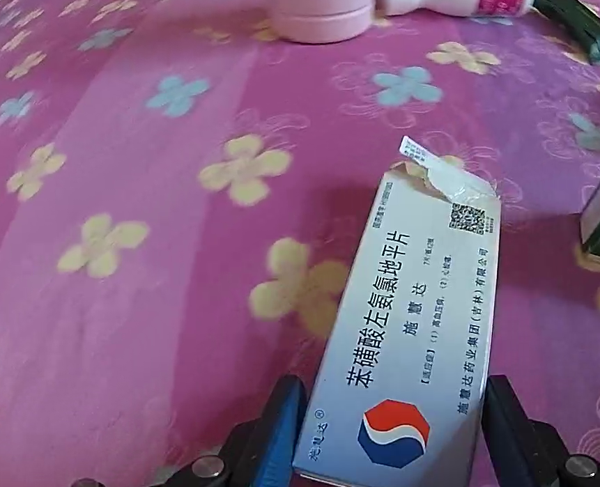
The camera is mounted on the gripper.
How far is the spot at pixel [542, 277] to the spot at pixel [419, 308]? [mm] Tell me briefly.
Around 65 mm, point to point.
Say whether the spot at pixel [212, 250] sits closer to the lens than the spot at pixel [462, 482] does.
no
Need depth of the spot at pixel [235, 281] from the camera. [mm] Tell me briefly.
It's about 157 mm away.
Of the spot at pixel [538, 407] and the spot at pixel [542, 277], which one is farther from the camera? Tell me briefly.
The spot at pixel [542, 277] sits farther back.
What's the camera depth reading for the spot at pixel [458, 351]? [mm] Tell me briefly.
Roughly 110 mm from the viewpoint.
